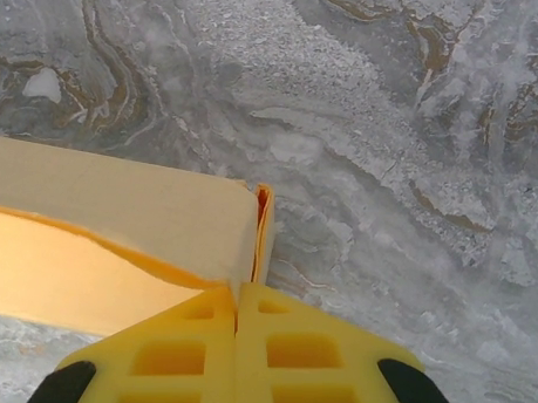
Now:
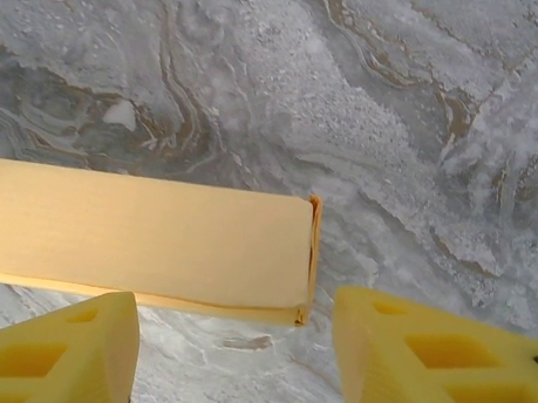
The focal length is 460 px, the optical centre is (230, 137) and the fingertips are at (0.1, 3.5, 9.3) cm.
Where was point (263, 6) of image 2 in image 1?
out of view
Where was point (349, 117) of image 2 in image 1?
[308, 62]
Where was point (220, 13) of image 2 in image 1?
out of view
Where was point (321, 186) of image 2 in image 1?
[281, 146]
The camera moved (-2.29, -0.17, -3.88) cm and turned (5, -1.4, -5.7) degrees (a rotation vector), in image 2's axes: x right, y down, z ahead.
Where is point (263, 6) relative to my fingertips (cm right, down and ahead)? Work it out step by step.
Same point in image 1: out of view, so can't triangulate
Estimated depth: about 30.1 cm
Right of the camera = (x - centre x) * depth / focal length = (263 - 230) * 30.1 / 460 = 2.2 cm
Down from the camera = (y - centre y) * depth / focal length = (6 - 137) * 30.1 / 460 = -8.6 cm
Offset = (right, down, depth) - fingertips = (2.2, -8.6, 30.1) - (0.1, 3.5, 9.3) = (2.1, -12.1, 20.8) cm
Would closing now pinch that exact spot? no
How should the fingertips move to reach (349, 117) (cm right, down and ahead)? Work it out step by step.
Same point in image 1: (308, 62)
Lens distortion: small
Without the rotation = (308, 62) rotated by (-5, 1.4, 5.7) degrees = (324, 111)
Shift in x = 324 - 349 = -25 px
Pixels from centre = 324 - 230 = 94 px
Depth = (focal length * move right - pixels from centre * move ahead) / shift = (460 * (-2.29) - 94 * (-3.88)) / (-25) = (-1053.4 - (-364.72)) / (-25) = -688.68 / (-25) = 27.5 cm
Right of the camera = (x - centre x) * depth / focal length = (349 - 230) * 27.5 / 460 = 7.1 cm
Down from the camera = (y - centre y) * depth / focal length = (117 - 137) * 27.5 / 460 = -1.2 cm
Offset = (right, down, depth) - fingertips = (7.1, -1.2, 27.5) - (0.1, 3.5, 9.3) = (7.0, -4.7, 18.2) cm
Would closing now pinch that exact spot? no
